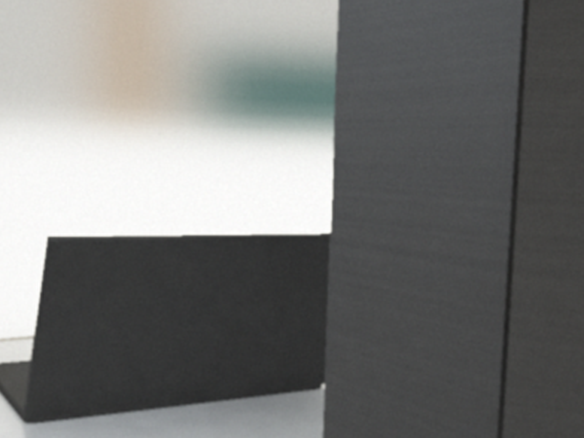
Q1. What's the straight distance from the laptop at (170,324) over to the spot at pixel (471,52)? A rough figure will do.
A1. That's roughly 0.50 m.

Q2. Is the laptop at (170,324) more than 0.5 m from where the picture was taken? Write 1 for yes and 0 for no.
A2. 1

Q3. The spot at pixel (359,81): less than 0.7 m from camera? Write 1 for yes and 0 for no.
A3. 1

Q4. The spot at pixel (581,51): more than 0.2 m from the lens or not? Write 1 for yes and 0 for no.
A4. 1

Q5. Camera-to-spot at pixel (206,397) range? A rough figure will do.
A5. The camera is 0.96 m from the spot at pixel (206,397).

